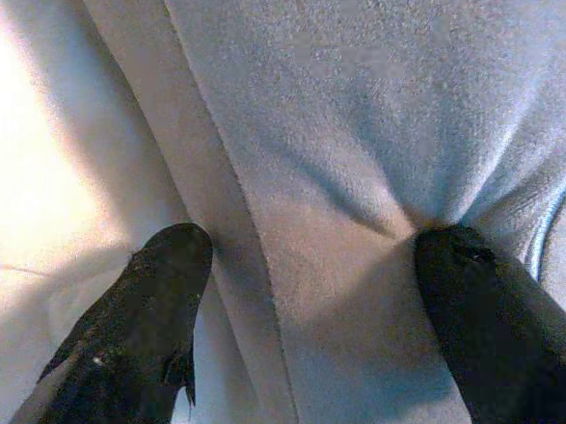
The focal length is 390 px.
> Is the surface at [547, 313] nearer to the camera than the surface at [497, 183], or the other way round?
The surface at [547, 313].
> Can you tell how far the surface at [144, 385] is from the camera?
6.4 cm.
> What is the direct line distance between the surface at [521, 128] and the surface at [457, 399]?
5.9 cm.
> I need to know: is the surface at [422, 65] over 10 cm from the camera?
Nope.
